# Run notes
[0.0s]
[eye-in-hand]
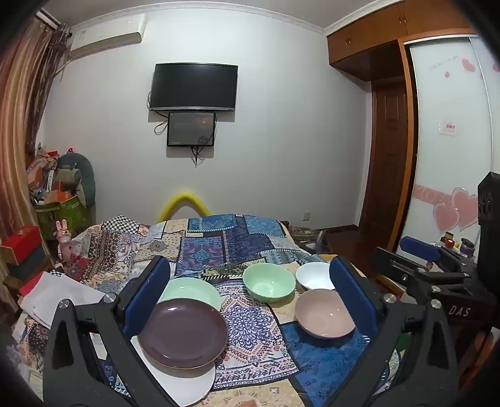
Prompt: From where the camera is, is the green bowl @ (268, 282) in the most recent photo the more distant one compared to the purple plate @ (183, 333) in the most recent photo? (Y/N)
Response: Y.

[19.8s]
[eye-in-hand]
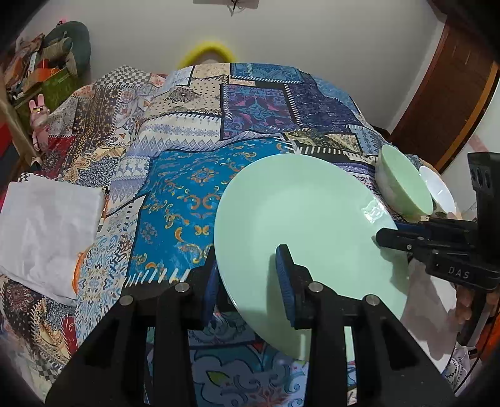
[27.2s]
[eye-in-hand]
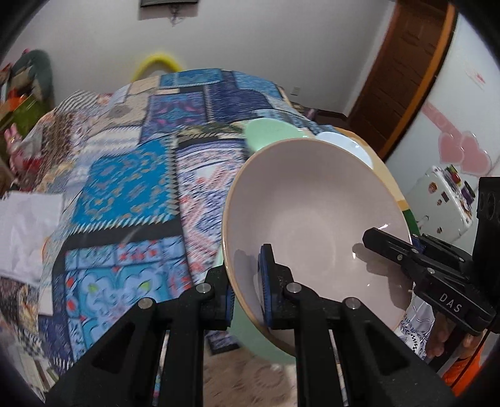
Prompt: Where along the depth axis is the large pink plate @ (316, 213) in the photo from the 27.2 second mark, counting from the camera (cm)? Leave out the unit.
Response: 16

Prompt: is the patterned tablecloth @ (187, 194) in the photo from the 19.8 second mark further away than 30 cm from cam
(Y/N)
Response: N.

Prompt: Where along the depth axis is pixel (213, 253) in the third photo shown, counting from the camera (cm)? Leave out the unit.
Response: 22

